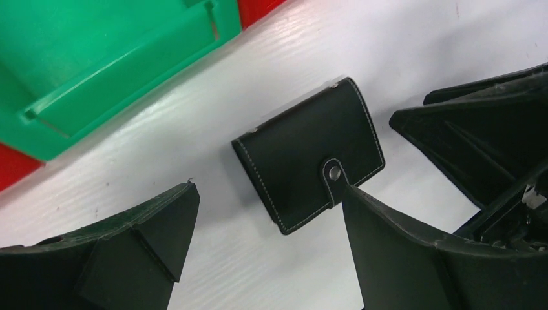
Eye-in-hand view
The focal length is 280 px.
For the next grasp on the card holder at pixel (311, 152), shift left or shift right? Right.
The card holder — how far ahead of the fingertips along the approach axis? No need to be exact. About 48 millimetres.
